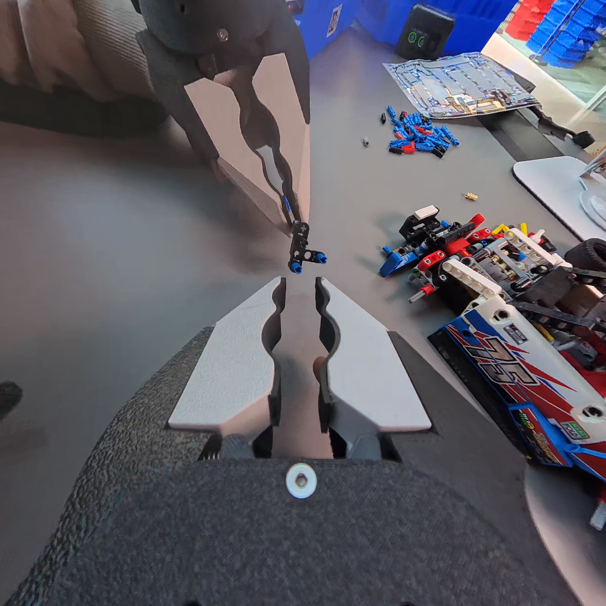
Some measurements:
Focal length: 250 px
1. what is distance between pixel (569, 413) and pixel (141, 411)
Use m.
roughly 0.207 m
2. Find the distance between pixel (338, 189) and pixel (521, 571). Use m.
roughly 0.263 m
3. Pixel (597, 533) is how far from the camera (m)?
roughly 0.149 m
